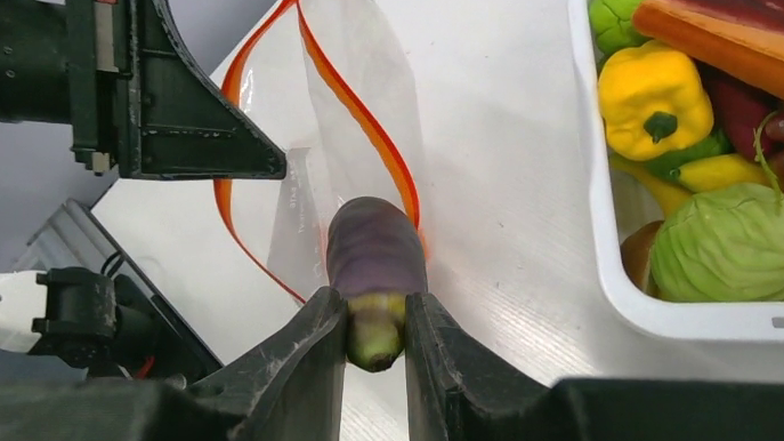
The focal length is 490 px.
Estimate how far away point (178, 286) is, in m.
0.615
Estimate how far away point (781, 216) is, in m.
0.296
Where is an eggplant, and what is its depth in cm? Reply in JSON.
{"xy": [376, 253], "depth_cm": 15.9}
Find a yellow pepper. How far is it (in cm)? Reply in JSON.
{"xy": [655, 102], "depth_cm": 33.2}
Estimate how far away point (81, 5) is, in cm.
20.8
